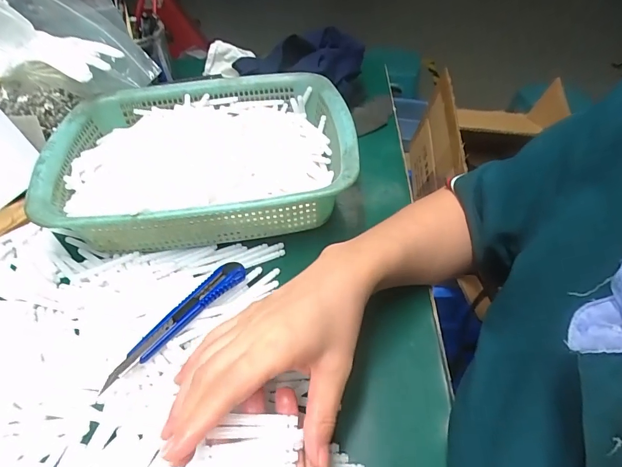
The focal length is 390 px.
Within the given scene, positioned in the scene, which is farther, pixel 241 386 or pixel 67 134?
pixel 67 134

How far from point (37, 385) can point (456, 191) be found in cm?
37.9

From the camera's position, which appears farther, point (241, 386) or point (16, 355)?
point (16, 355)

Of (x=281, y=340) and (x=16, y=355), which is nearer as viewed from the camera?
(x=281, y=340)

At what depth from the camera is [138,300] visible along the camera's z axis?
1.154 feet

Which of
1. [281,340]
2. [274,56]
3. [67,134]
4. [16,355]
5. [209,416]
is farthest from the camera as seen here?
[274,56]

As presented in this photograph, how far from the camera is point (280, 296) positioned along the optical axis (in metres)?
0.261

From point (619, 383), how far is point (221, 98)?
451mm

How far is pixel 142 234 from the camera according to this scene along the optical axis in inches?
13.99

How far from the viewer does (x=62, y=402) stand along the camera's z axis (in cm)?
29.1

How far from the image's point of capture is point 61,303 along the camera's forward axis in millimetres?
350

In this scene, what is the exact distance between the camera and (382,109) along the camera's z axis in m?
0.562

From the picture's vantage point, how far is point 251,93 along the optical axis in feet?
1.564

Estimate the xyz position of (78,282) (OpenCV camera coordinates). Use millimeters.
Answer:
(-215, 46, 363)

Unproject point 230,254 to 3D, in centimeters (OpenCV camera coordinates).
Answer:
(-8.0, 2.1, 38.7)

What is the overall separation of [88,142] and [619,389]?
1.585 feet

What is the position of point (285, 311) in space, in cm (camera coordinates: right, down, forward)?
(-1.6, 4.9, 24.5)

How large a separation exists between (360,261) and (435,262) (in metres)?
0.084

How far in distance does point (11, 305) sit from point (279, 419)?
273mm

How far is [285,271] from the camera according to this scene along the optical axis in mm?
389

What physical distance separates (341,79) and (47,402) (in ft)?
1.484

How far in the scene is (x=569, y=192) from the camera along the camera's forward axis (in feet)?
0.751

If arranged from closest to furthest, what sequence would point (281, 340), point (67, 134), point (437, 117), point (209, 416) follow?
point (209, 416) → point (281, 340) → point (67, 134) → point (437, 117)
